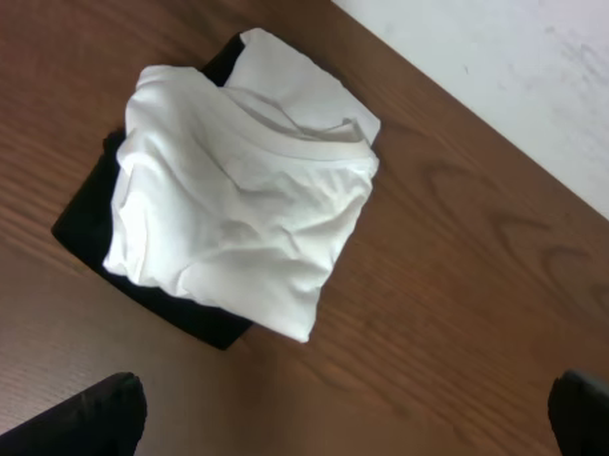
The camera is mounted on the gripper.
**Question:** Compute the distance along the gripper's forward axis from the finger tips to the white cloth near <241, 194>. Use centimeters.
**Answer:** About 23.4 centimeters, forward only.

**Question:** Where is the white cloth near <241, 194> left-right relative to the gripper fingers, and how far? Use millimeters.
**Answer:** Probably 80 millimeters to the left.

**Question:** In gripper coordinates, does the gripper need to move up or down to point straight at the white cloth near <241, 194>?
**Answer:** The gripper should go down.

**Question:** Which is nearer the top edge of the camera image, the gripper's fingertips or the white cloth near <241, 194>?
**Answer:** The white cloth near <241, 194> is nearer the top of the camera image than the gripper's fingertips.

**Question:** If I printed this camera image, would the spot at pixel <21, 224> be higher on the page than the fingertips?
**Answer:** Yes.

